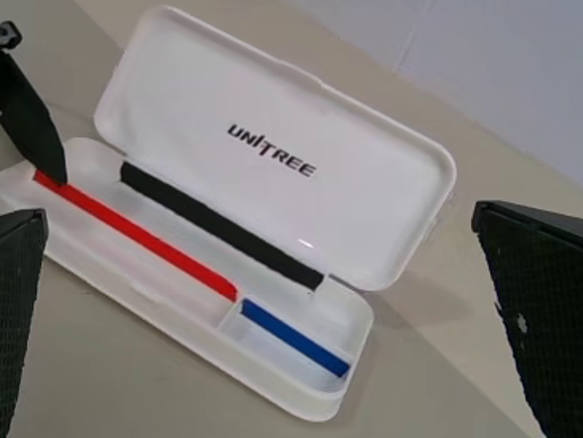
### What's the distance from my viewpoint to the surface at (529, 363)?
around 3.6 in

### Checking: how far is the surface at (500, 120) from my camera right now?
around 29.3 in

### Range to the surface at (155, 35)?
around 13.4 in

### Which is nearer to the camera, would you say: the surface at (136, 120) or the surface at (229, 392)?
the surface at (229, 392)

